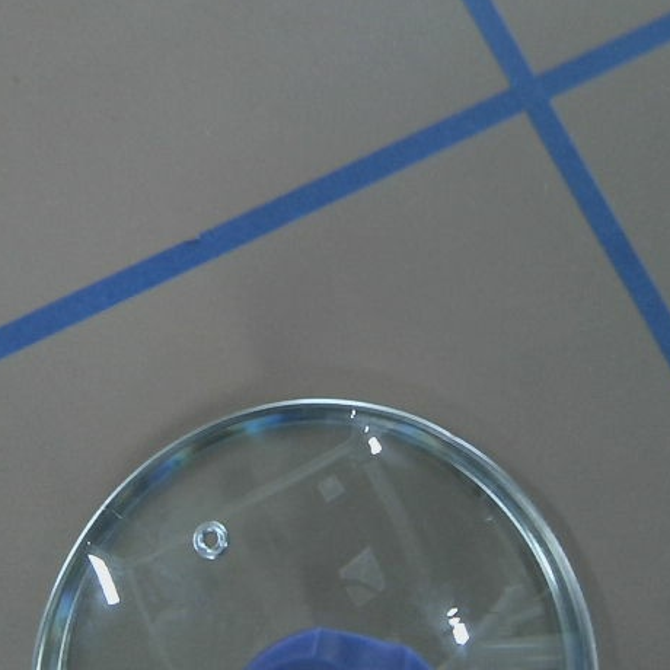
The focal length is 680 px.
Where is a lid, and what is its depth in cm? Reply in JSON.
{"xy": [296, 520], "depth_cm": 22.5}
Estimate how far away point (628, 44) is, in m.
0.254
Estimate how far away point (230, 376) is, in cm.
23.0
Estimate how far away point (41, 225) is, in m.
0.234
